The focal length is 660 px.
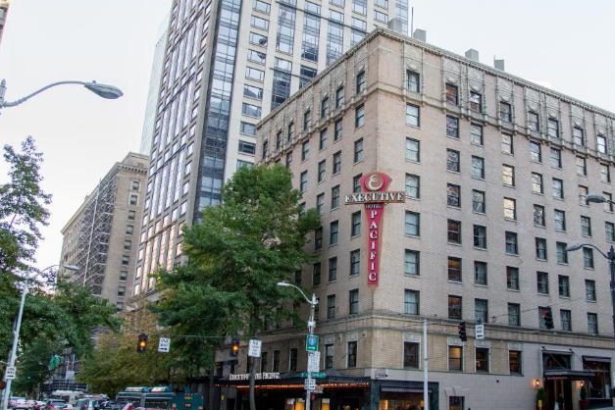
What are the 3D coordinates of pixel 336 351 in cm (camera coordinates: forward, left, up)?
(4759, -216, -1040)

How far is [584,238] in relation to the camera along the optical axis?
55819 mm

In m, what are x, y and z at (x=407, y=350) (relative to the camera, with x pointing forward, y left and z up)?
(45.09, -6.86, -9.89)

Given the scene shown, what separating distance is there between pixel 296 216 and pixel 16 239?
20738mm

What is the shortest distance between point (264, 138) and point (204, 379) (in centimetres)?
2431

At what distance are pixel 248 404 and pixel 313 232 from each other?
58.0 feet

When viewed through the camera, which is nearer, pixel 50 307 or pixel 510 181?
pixel 50 307

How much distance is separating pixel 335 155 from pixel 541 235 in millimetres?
18406

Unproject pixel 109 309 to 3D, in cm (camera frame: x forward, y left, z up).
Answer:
(4544, 1297, -684)

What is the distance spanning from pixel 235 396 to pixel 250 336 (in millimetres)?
14977

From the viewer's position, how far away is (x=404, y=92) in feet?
164

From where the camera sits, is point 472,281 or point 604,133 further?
point 604,133

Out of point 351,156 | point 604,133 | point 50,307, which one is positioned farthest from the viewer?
point 604,133

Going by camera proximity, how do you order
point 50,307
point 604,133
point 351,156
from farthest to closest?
point 604,133 > point 351,156 > point 50,307

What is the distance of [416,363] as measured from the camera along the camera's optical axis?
148 feet

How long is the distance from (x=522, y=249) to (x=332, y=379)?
19313 millimetres

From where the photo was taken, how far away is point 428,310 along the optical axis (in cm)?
4621

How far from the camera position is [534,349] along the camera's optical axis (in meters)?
50.4

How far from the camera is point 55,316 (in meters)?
42.5

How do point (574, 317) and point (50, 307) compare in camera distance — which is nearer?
point (50, 307)

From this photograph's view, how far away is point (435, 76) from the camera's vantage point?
171 ft

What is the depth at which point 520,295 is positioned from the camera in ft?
168

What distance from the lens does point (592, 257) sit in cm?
5583
